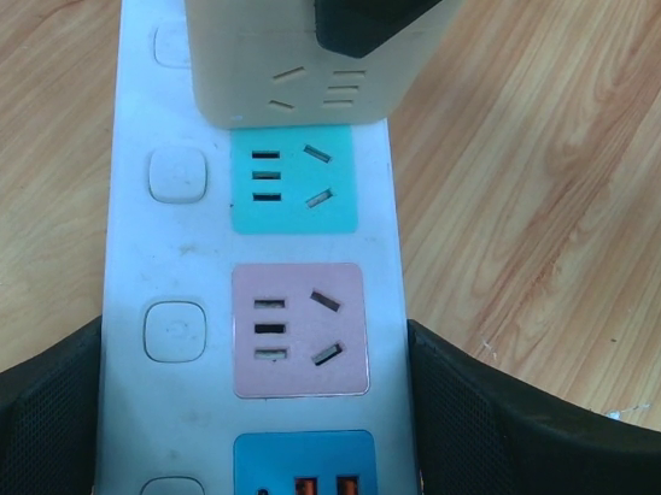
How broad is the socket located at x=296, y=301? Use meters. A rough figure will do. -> 0.03
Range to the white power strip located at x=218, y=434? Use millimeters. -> 121
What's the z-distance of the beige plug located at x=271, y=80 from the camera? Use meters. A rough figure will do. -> 0.12
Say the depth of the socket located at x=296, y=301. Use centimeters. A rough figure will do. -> 13
